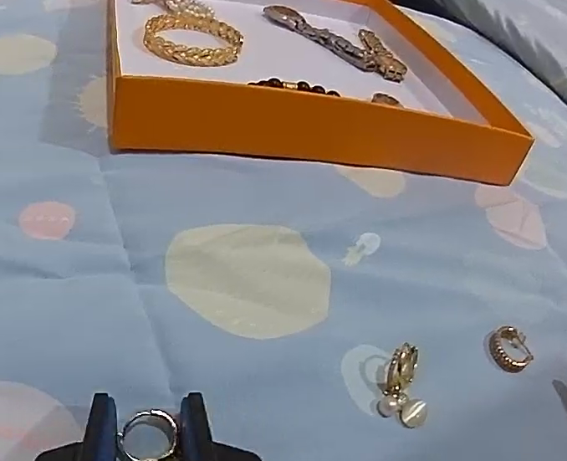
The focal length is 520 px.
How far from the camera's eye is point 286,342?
151 mm

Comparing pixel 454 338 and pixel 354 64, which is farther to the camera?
pixel 354 64

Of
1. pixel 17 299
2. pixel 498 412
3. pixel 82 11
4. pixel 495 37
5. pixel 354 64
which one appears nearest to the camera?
pixel 17 299

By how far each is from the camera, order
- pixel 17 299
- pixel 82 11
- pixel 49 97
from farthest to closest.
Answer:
pixel 82 11 > pixel 49 97 > pixel 17 299

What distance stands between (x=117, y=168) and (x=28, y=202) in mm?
37

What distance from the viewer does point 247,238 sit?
17.7 cm

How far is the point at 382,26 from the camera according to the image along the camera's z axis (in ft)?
1.233

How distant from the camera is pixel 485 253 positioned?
8.40 inches

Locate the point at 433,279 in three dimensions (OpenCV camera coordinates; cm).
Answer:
(5.8, 1.7, 19.1)

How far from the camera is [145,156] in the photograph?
0.194 metres

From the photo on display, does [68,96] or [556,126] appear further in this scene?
[556,126]

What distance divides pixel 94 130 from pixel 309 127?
88mm

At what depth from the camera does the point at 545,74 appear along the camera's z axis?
448 millimetres

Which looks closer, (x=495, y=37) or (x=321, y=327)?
(x=321, y=327)

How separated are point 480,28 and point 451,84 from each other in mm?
265

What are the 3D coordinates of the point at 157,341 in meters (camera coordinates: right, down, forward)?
(-0.035, 0.031, 0.138)

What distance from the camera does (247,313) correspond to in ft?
0.508

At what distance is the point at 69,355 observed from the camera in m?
0.127

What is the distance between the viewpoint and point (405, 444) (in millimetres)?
138

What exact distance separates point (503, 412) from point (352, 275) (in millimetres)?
72

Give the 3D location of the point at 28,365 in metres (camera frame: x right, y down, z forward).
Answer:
(-0.066, 0.036, 0.120)
